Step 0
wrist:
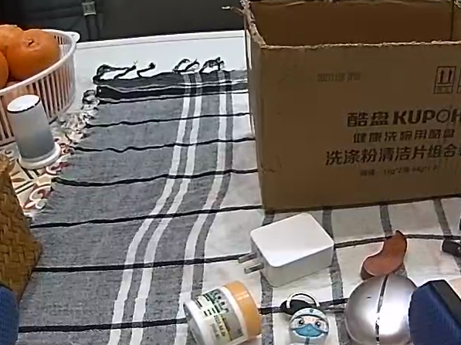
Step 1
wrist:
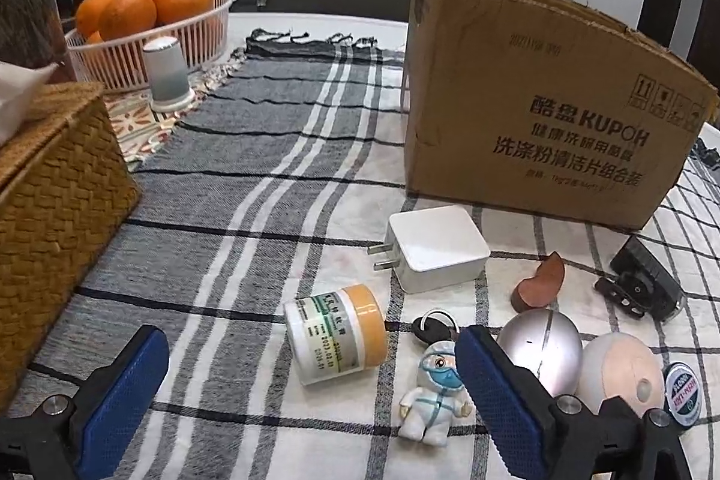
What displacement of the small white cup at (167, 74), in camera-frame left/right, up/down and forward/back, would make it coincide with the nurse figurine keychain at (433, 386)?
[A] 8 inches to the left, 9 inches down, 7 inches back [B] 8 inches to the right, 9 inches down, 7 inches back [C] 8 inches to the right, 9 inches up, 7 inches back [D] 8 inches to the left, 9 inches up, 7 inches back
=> [B] 8 inches to the right, 9 inches down, 7 inches back
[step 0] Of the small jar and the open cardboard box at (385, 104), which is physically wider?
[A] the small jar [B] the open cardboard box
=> [B] the open cardboard box
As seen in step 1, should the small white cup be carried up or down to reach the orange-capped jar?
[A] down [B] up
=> [A] down
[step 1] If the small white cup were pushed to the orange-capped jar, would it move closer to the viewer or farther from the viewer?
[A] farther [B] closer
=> [B] closer
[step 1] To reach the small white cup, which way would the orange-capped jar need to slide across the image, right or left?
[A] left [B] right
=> [A] left
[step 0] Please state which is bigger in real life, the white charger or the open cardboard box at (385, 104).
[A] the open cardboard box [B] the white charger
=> [A] the open cardboard box
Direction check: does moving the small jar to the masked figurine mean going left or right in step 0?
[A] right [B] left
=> [A] right
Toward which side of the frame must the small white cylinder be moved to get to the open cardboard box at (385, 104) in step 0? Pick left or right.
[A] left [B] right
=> [B] right
